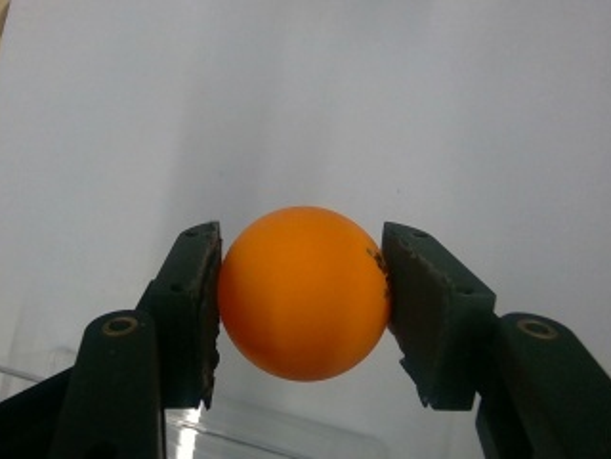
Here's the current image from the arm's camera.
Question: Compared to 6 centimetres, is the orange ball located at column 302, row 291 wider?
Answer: No.

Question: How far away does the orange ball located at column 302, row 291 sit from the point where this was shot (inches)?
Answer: 2.9 inches.

